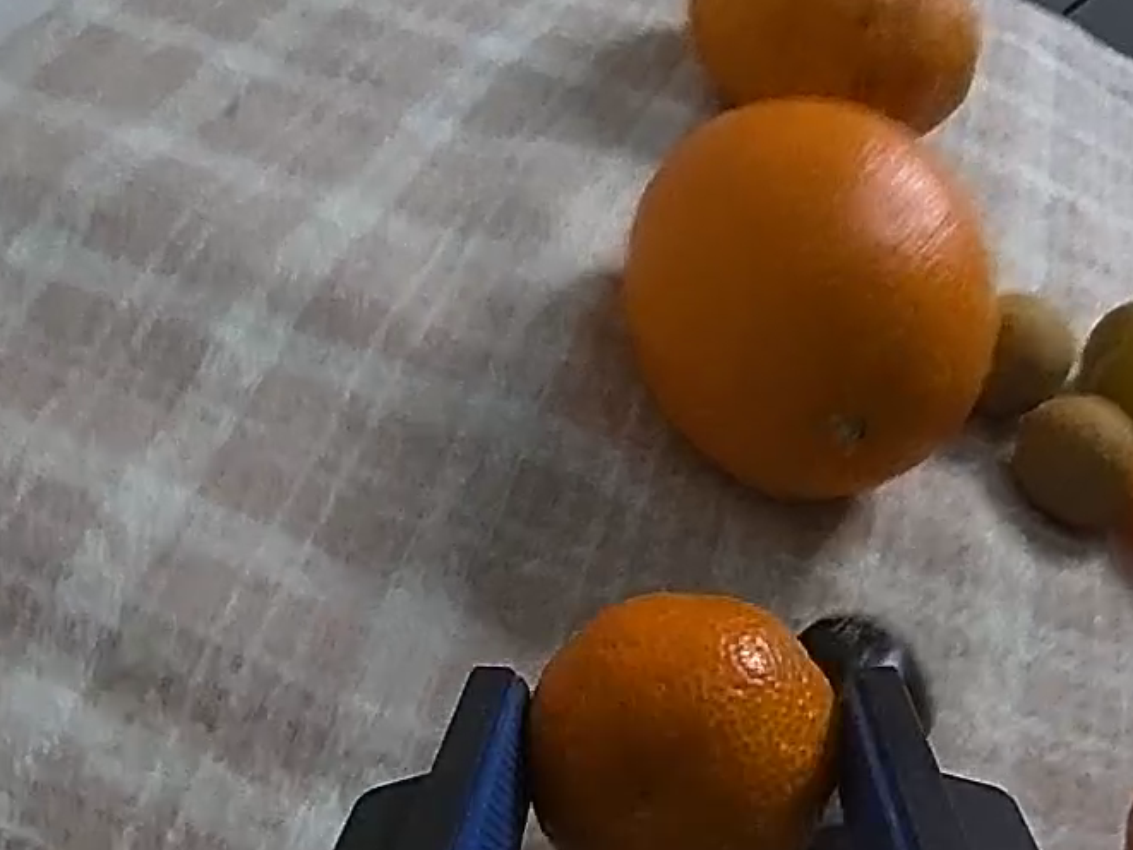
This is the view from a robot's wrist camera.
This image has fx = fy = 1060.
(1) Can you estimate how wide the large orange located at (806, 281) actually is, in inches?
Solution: 2.3 in.
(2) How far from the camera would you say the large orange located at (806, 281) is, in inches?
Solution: 6.0 in.
